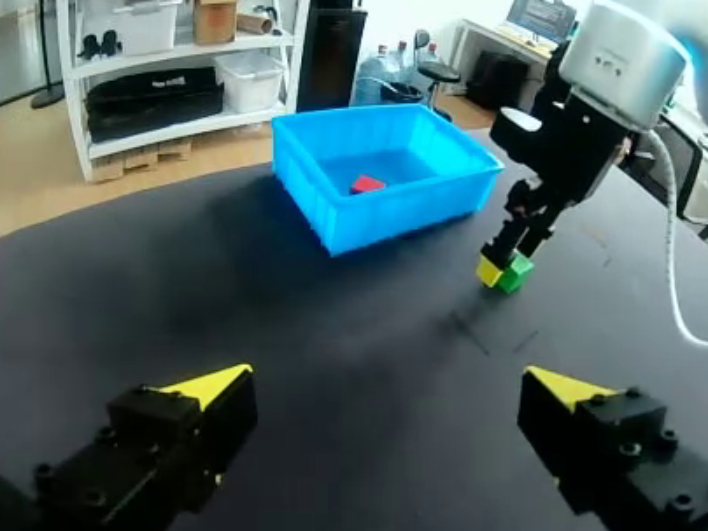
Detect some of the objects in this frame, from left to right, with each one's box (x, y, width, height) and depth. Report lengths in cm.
white metal shelf: [70, 33, 226, 46]; 119.1 cm
white metal shelf: [88, 103, 198, 56]; 157.8 cm
wooden pallet: [93, 137, 98, 45]; 135.8 cm
clear plastic storage box: [214, 51, 70, 61]; 152.0 cm
blue plastic bin: [272, 105, 231, 151]; 49.9 cm
large water bottle: [352, 44, 44, 61]; 203.0 cm
black stool: [417, 60, 44, 61]; 208.3 cm

